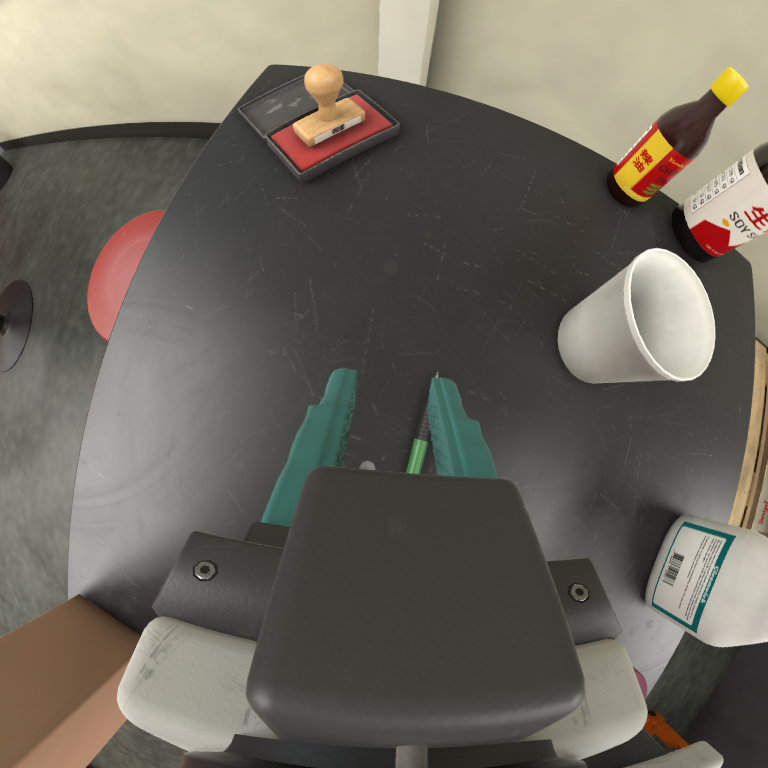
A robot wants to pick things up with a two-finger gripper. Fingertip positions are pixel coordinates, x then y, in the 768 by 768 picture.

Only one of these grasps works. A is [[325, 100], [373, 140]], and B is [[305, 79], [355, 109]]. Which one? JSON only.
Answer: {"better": "B", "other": "finger_hits_object"}

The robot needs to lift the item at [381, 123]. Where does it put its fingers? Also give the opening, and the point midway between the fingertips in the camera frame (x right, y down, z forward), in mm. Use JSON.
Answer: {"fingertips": [[295, 112], [355, 80]], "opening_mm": 63, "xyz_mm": [-48, -240, 232]}

